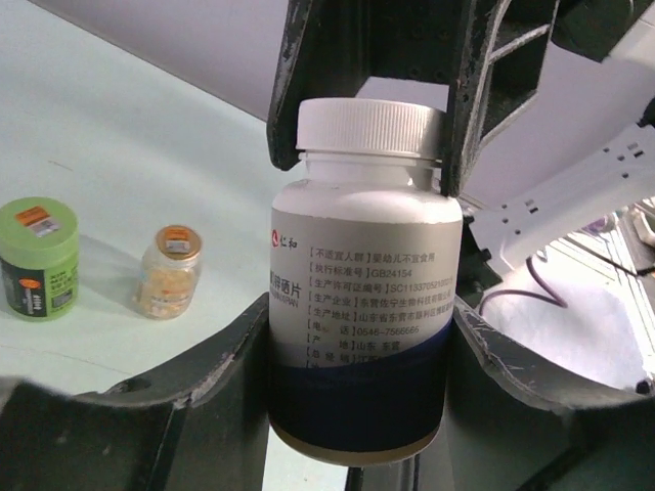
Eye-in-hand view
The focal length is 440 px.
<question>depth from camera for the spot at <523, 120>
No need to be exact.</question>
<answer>Approx. 68cm.</answer>
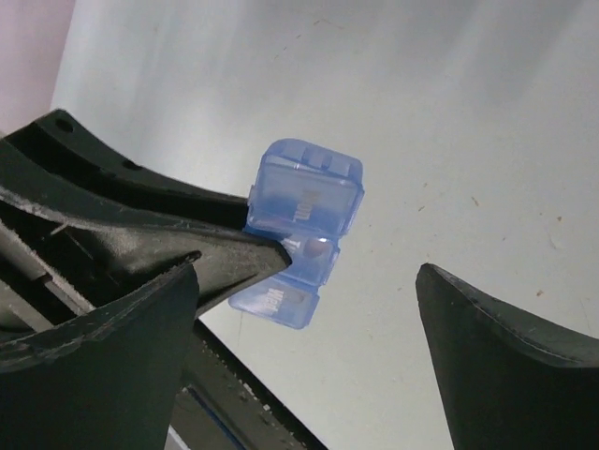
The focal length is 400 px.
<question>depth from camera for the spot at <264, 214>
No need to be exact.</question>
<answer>Approx. 16cm.</answer>
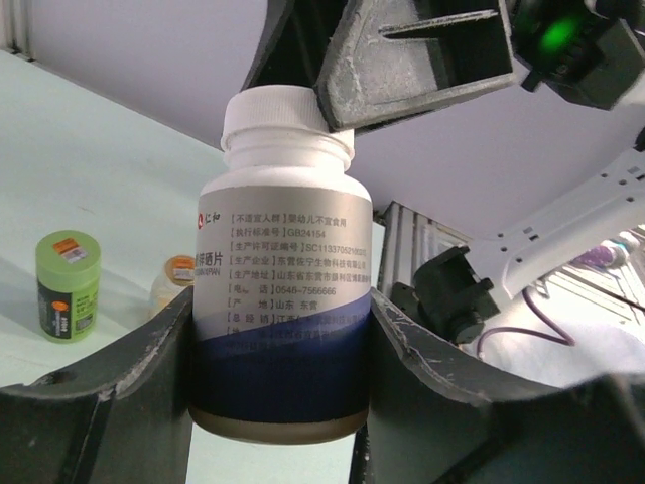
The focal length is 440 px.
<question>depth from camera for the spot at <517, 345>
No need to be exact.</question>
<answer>Approx. 67cm.</answer>
